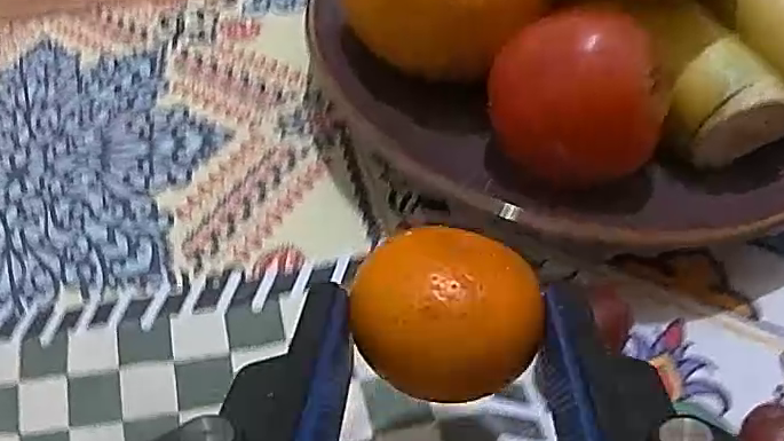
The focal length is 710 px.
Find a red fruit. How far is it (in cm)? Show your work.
Location: (572, 91)
Opposite edges: (560, 11), (589, 186)
Apparent span = √((589 - 560)² + (186 - 11)²) = 177 px
True span ≈ 4.5 cm
Depth = focal length · true span / apparent span = 710 · 4.5 / 177 = 18.1 cm
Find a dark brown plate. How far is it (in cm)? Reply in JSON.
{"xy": [433, 132], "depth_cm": 20.1}
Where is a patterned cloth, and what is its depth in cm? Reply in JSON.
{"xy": [82, 194], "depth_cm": 19.6}
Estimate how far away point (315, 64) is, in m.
0.21
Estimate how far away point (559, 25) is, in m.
0.17
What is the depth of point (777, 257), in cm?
19.2
